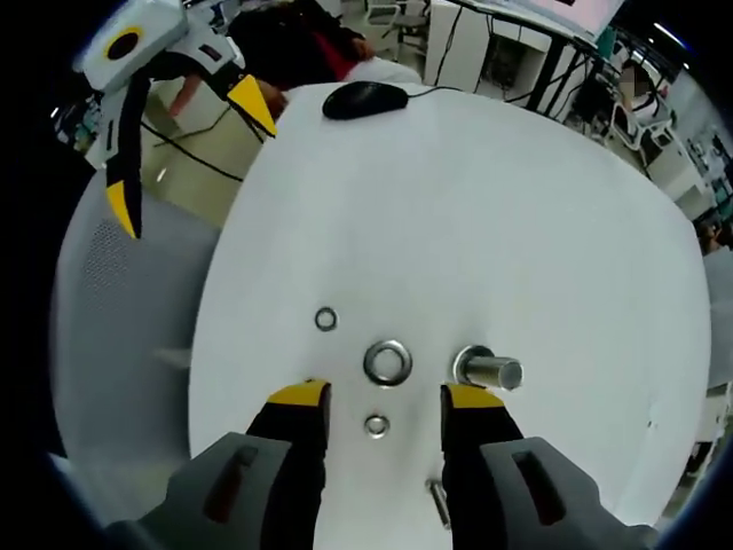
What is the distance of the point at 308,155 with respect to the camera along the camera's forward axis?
9.40 inches

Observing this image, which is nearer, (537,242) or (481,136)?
(537,242)

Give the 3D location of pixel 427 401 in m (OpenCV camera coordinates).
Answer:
(0.040, 0.091, 0.164)

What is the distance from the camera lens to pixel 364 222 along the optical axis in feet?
0.69

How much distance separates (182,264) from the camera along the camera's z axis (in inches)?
7.71

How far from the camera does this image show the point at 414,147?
0.23 meters

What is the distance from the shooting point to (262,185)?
9.10 inches

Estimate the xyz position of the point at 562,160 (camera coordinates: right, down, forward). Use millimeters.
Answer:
(261, -166, 230)

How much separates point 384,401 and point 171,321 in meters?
0.22

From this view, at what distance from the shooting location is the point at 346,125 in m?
0.25

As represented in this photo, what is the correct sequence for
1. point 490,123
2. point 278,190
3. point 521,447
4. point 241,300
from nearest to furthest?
point 521,447 < point 241,300 < point 278,190 < point 490,123

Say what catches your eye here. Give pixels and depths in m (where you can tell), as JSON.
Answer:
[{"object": "small bolt", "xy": [438, 500]}, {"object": "large washer", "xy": [388, 362], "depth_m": 0.174}, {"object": "large bolt", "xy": [487, 371], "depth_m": 0.120}]

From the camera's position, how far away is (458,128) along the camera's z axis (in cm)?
24.3

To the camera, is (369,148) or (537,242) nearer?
(537,242)

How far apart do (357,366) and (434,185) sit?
0.18m

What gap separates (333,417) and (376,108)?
328 mm

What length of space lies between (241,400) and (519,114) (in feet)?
1.65

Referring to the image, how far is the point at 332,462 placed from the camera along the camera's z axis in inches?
5.98
